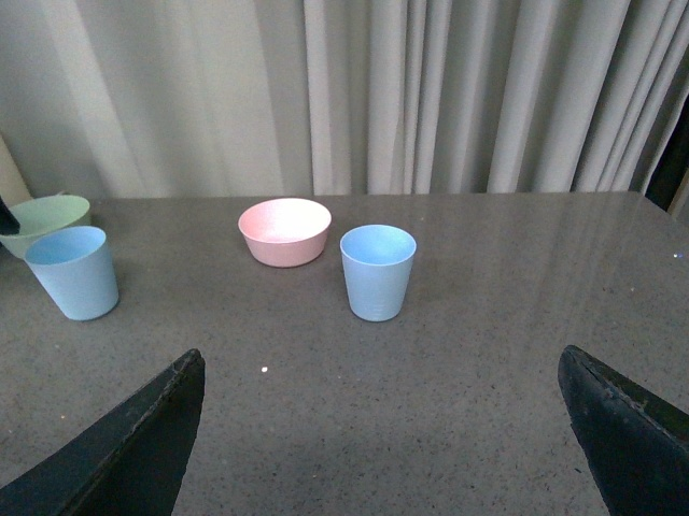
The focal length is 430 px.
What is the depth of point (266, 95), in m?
0.64
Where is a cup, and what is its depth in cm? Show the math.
Position in the image: (379, 252)
Edge pixels: (378, 225), (378, 320)
Apparent span = 320 − 225 = 95 px
Physical span ≈ 10.3 cm
Distance = focal length × physical span / apparent span = 430 × 10.3 / 95 = 46.6 cm
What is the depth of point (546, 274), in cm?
53.0
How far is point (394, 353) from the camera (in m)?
0.42
